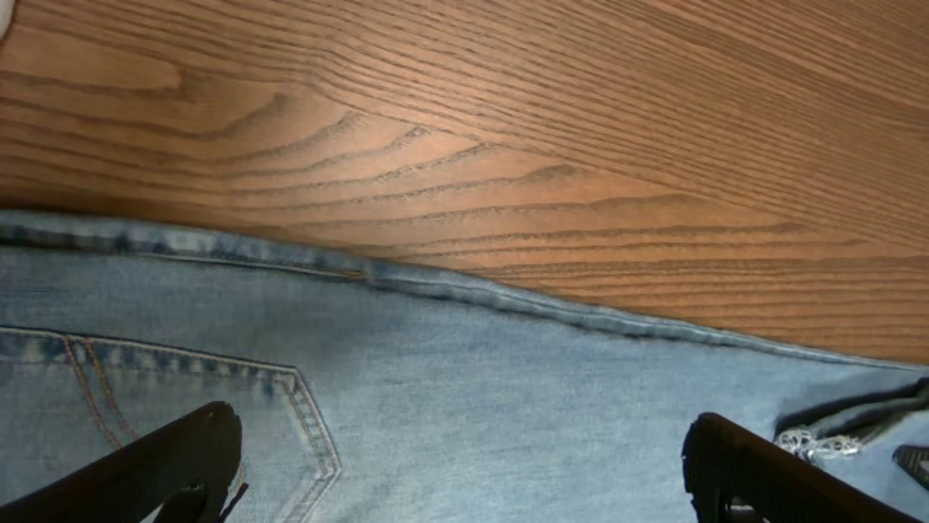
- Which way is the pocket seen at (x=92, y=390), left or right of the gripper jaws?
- Looks like left.
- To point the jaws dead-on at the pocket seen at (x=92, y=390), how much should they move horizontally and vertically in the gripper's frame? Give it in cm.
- You'd move 15.8 cm to the left and 6.4 cm down.
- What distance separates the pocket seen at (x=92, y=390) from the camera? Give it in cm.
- About 19.8 cm from the camera.
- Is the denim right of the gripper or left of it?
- Going by the photo, left.
